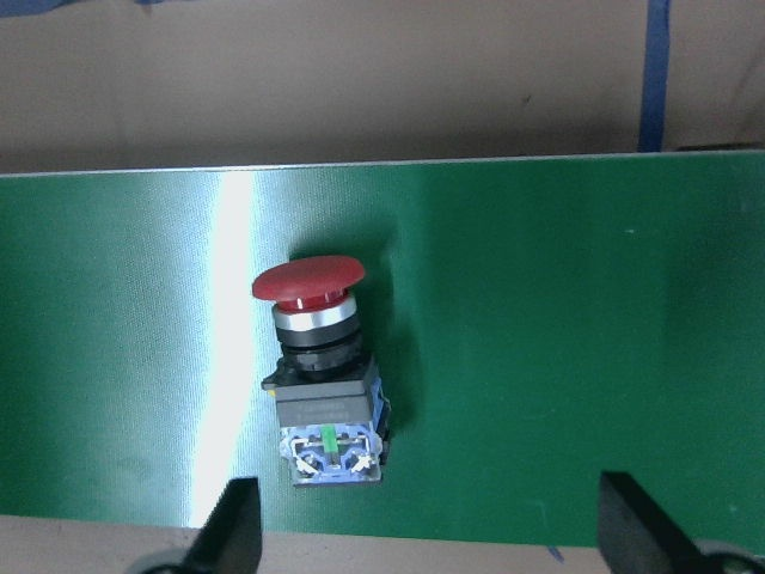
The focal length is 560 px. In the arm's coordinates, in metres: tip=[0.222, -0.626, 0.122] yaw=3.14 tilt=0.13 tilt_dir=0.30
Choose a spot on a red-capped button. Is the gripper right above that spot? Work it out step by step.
Red-capped button: pixel (308, 284)
Going straight down, the gripper lands at: (434, 412)
Gap right in the picture ≈ -0.038 m
Gap up in the picture ≈ 0.056 m
Picture right, in the arm's axes = (cos(yaw), sin(yaw)) = (cos(3.14), sin(3.14)) = (-1.000, 0.002)
Picture up, in the arm's axes = (-sin(yaw), cos(yaw)) = (-0.002, -1.000)
Move = gap right · picture right + gap up · picture up = -0.038 · (-1.000, 0.002) + 0.056 · (-0.002, -1.000) = (0.038, -0.056) m
Target = tip + move = (0.222, -0.626) + (0.038, -0.056) = (0.260, -0.682) m
Distance to move = √(0.038² + (-0.056)²) = 0.068 m
Lined up (within 0.02 m)? 0.068 ≥ 0.02, so no
